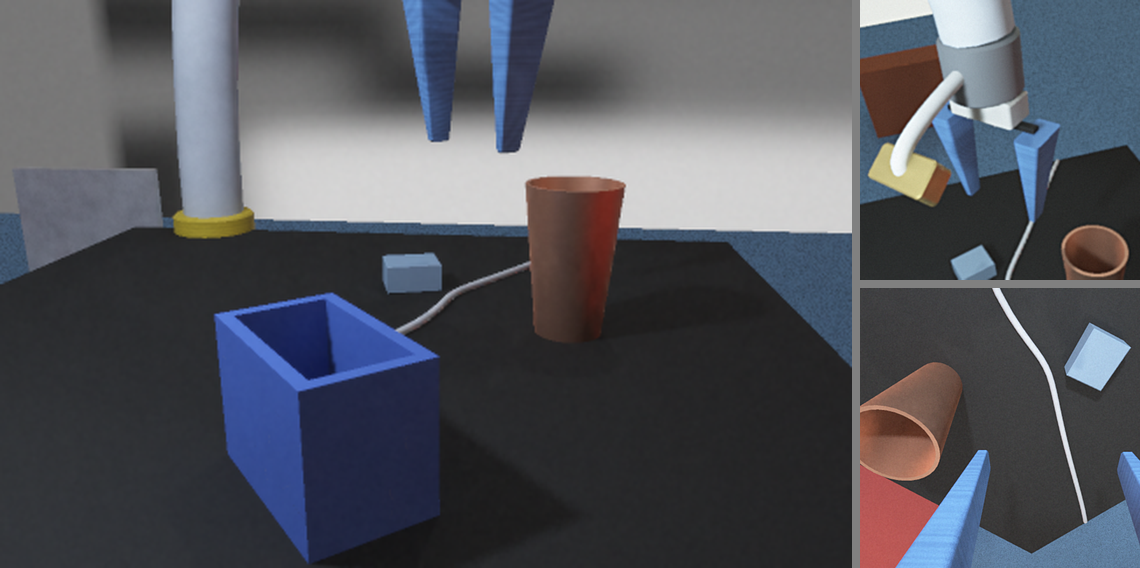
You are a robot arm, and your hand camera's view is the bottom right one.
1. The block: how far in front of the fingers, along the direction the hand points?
0.098 m.
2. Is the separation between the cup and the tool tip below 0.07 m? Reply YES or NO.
NO.
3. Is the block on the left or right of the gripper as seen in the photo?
Right.
